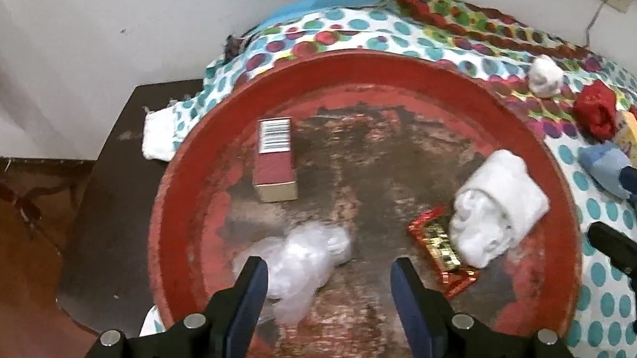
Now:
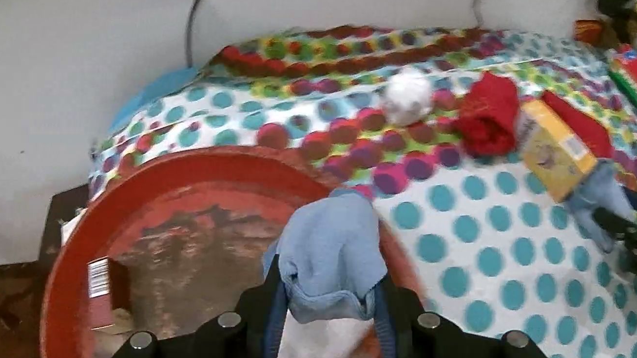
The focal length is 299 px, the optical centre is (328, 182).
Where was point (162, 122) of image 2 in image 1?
[344, 26]
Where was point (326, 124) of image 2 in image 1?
[487, 76]
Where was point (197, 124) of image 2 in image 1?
[384, 38]
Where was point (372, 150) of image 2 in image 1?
[521, 105]
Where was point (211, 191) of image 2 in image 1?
[396, 94]
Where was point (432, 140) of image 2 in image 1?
[558, 114]
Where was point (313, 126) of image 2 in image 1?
[478, 74]
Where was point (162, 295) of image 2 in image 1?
[340, 169]
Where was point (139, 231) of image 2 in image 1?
[313, 109]
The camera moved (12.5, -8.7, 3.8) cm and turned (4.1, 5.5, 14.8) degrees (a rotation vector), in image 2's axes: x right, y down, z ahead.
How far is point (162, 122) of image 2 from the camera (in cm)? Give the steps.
Same point in image 1: (344, 26)
Lens distortion: too large to triangulate
Estimated depth ≈ 28.4 cm
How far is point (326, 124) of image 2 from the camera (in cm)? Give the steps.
Same point in image 1: (487, 76)
Lens distortion: too large to triangulate
Estimated depth ≈ 29.0 cm
